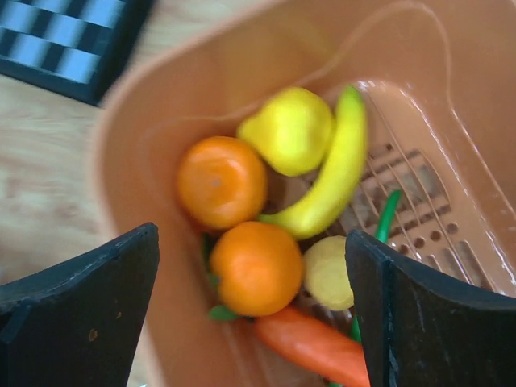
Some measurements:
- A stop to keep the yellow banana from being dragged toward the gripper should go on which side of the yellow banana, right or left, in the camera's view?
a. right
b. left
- b
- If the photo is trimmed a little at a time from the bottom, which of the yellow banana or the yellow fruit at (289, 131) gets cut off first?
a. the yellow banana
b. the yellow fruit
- a
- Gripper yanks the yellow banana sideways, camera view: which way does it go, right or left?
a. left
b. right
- a
